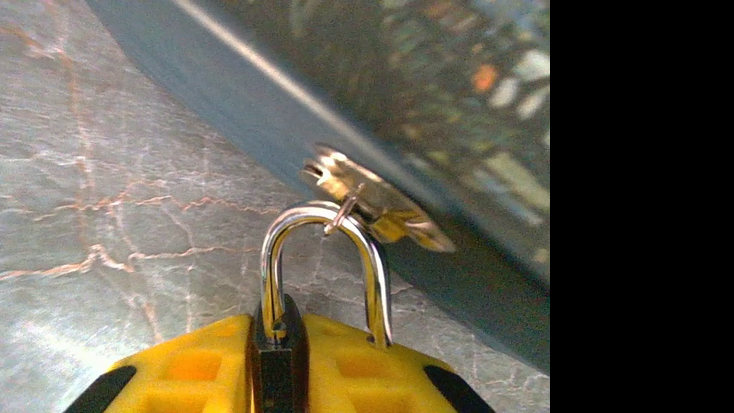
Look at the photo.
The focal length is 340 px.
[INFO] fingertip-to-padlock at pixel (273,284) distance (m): 0.023
